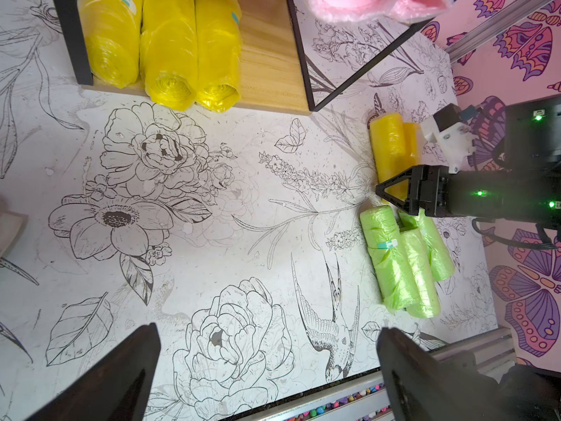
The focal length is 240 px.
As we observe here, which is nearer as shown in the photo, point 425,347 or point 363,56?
point 425,347

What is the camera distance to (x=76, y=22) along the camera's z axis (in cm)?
15.5

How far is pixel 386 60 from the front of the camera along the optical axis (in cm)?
53.9

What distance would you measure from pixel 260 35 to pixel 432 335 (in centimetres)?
56.0

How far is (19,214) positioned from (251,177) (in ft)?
0.72

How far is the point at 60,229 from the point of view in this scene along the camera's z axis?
19.9cm

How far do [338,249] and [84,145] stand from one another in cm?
33.2

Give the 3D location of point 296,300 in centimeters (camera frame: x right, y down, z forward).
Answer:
(2.0, 11.0, 31.1)

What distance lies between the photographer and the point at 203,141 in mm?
280

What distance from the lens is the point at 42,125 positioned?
20.3cm

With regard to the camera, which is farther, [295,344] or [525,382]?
[525,382]

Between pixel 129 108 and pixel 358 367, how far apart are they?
42.7cm

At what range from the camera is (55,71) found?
214mm

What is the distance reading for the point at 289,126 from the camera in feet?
1.16

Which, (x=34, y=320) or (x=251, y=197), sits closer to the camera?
(x=34, y=320)

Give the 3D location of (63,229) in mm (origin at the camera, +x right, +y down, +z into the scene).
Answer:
(-191, 16, 200)

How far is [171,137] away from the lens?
0.858 ft
